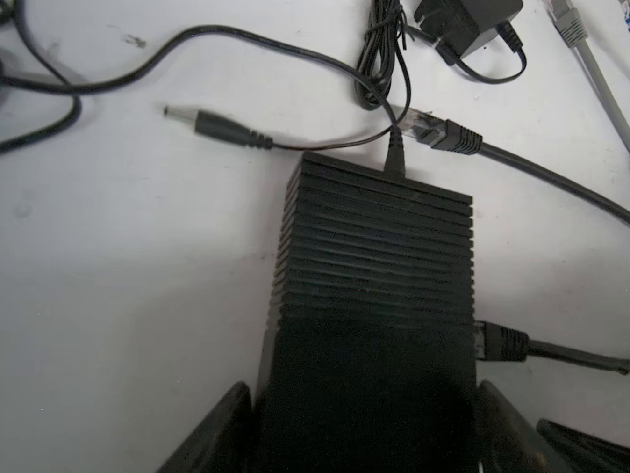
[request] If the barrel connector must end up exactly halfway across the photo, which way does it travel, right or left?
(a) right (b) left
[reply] a
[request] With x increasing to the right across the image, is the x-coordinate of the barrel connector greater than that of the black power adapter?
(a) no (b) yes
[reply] a
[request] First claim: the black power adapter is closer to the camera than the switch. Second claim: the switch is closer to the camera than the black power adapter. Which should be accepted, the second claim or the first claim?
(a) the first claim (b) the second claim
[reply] b
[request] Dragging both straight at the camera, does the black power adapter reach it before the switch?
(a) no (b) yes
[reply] a
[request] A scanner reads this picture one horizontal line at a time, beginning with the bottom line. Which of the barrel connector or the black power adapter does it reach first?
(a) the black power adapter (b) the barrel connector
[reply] b
